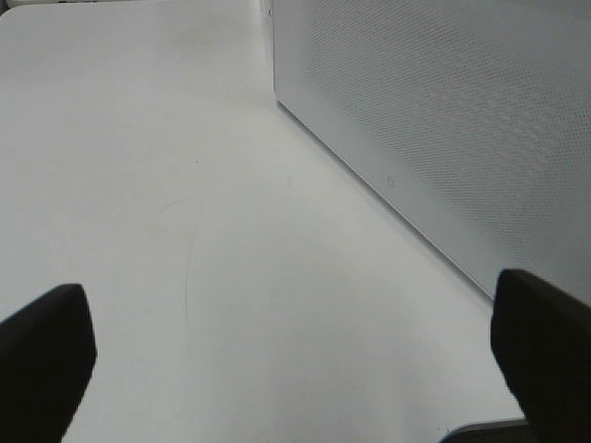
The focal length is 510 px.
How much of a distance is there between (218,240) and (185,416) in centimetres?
14.5

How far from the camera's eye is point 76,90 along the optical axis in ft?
1.826

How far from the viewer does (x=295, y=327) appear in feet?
1.273

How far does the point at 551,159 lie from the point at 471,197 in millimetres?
76

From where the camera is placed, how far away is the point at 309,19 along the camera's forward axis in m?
0.421

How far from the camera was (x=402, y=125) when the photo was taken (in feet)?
1.261

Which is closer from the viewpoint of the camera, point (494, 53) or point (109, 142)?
point (494, 53)

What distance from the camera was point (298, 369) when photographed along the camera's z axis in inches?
14.51

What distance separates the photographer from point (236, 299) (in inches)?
15.83

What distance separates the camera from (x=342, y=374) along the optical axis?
0.367 meters

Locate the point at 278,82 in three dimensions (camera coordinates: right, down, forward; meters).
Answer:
(-0.018, -0.144, 0.522)

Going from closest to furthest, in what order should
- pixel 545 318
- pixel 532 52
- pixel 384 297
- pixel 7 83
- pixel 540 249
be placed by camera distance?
1. pixel 545 318
2. pixel 532 52
3. pixel 540 249
4. pixel 384 297
5. pixel 7 83

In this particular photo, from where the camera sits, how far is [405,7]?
1.067 feet

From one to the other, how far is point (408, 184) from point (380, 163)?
0.033m

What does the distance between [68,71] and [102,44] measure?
0.194 ft

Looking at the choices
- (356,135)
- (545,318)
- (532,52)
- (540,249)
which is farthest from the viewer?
(356,135)

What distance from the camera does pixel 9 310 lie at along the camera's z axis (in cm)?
39.5

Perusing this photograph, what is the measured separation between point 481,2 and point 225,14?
0.447 m

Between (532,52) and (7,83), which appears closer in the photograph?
(532,52)

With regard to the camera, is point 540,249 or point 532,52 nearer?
point 532,52

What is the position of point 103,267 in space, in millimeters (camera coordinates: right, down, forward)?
(-157, 38, 419)

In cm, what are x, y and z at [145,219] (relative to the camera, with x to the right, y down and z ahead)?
(-13.3, -0.2, 44.9)

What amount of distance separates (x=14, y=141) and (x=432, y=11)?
0.418m
